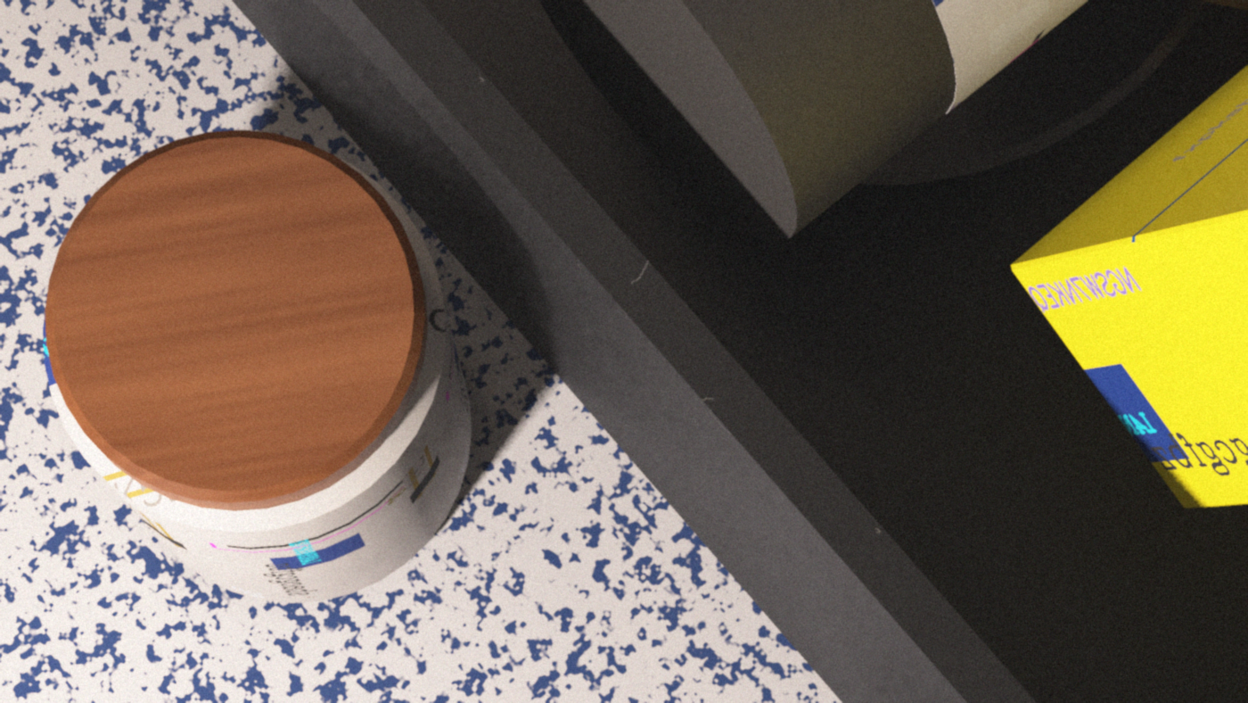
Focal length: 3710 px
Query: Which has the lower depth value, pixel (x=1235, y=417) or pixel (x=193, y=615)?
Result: Pixel (x=1235, y=417), I think.
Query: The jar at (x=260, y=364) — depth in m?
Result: It's roughly 0.719 m from the lens.
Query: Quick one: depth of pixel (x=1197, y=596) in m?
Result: Estimated at 0.852 m.
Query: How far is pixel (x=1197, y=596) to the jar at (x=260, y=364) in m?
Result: My estimate is 0.248 m.
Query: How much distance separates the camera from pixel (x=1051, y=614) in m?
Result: That's 0.851 m.
